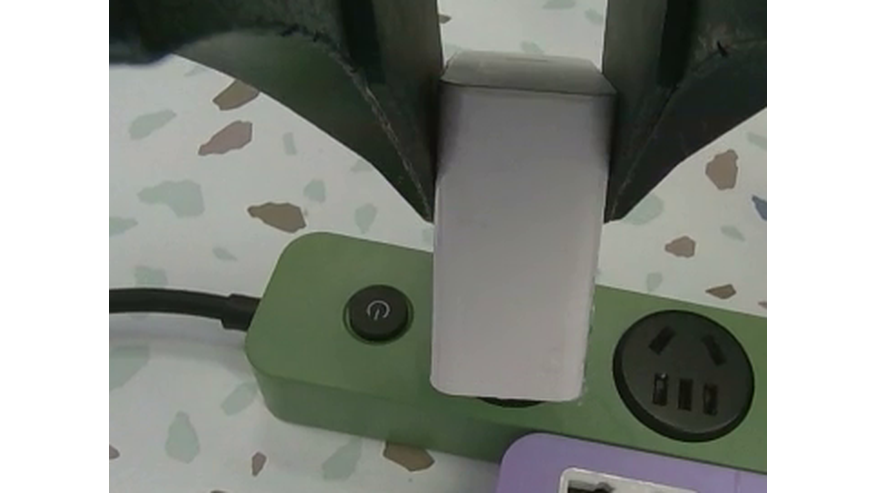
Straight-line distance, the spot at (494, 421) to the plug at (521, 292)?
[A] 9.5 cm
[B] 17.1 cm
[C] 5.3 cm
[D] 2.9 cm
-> [C] 5.3 cm
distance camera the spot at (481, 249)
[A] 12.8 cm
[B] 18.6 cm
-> [A] 12.8 cm
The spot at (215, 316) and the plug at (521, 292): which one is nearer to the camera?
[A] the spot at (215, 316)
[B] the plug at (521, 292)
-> [B] the plug at (521, 292)
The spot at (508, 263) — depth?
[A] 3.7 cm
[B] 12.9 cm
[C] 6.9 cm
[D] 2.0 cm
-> [B] 12.9 cm
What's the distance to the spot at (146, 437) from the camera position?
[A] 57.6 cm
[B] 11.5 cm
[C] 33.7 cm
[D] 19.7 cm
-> [D] 19.7 cm
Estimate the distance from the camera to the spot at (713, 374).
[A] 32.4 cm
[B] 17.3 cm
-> [B] 17.3 cm
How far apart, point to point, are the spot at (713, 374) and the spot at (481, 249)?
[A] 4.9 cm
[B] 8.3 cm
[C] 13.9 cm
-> [B] 8.3 cm
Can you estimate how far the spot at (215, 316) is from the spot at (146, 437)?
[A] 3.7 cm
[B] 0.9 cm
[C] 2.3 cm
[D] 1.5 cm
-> [A] 3.7 cm
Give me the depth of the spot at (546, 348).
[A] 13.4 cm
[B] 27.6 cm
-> [A] 13.4 cm
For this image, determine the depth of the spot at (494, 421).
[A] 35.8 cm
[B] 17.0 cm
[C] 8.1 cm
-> [B] 17.0 cm
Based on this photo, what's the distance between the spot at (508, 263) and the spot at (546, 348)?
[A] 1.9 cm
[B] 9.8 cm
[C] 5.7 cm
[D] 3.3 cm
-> [A] 1.9 cm
